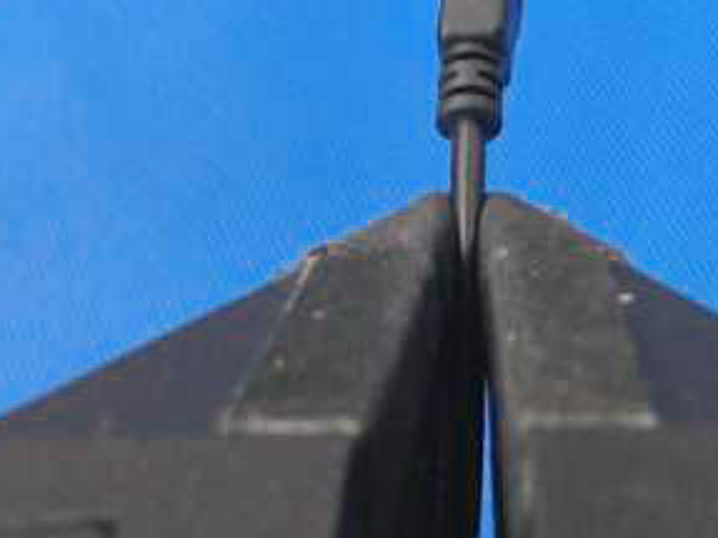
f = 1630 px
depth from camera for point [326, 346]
10.0 cm, roughly.

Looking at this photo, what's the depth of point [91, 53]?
I'd say 28.5 cm.

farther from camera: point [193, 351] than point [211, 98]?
no

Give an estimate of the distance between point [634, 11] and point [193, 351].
My estimate is 19.6 cm.

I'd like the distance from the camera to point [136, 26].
About 28.7 cm from the camera.

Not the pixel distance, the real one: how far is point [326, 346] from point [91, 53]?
Looks like 19.5 cm.

